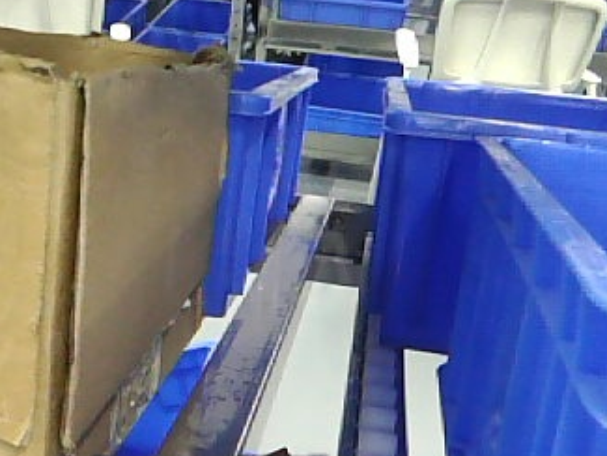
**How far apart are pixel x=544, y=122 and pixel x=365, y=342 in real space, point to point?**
32.0 cm

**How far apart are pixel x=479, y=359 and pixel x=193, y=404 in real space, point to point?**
15.7 cm

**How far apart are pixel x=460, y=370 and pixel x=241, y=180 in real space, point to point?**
21.9 cm

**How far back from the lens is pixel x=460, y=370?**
56.3 cm

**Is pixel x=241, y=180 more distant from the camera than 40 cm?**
yes

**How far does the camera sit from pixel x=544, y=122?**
88.4 cm

